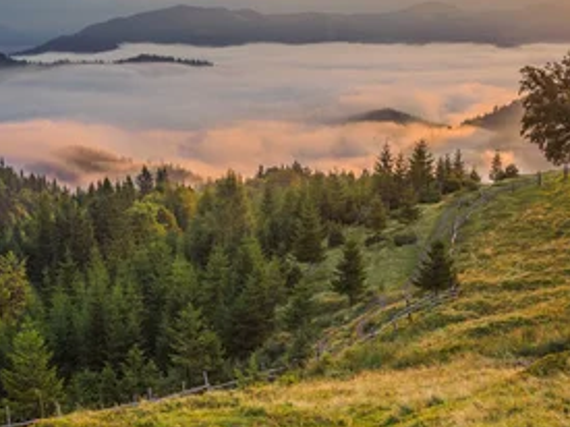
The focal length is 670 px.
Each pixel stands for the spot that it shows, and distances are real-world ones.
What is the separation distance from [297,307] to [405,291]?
9525mm

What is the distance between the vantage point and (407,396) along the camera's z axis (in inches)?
824

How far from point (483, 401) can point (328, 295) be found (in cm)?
4572

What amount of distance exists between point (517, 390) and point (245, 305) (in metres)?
42.1

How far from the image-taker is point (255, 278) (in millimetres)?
60352

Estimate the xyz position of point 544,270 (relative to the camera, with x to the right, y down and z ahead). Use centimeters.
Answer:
(1757, 399, 4608)

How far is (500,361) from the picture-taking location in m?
28.3

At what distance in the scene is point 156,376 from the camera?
194 feet

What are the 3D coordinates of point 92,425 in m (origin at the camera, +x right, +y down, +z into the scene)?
(-5.44, 6.01, 18.30)

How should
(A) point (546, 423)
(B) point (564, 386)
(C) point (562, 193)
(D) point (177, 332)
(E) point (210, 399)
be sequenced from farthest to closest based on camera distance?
1. (C) point (562, 193)
2. (D) point (177, 332)
3. (E) point (210, 399)
4. (B) point (564, 386)
5. (A) point (546, 423)

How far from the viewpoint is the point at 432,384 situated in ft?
77.7

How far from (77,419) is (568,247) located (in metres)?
41.8

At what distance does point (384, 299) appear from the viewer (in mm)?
53705

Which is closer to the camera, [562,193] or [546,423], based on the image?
[546,423]

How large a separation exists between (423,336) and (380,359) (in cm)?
370

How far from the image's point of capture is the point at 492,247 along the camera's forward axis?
58.6 meters

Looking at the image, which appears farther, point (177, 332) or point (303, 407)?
point (177, 332)

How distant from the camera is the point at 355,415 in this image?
63.6ft

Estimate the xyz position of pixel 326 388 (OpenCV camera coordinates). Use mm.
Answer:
(1632, 7031, 26365)

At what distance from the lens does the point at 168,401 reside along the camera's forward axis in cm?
2489

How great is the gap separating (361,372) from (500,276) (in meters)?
18.9

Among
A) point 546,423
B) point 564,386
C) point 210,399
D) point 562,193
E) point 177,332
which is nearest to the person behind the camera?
point 546,423

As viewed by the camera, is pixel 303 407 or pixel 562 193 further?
pixel 562 193
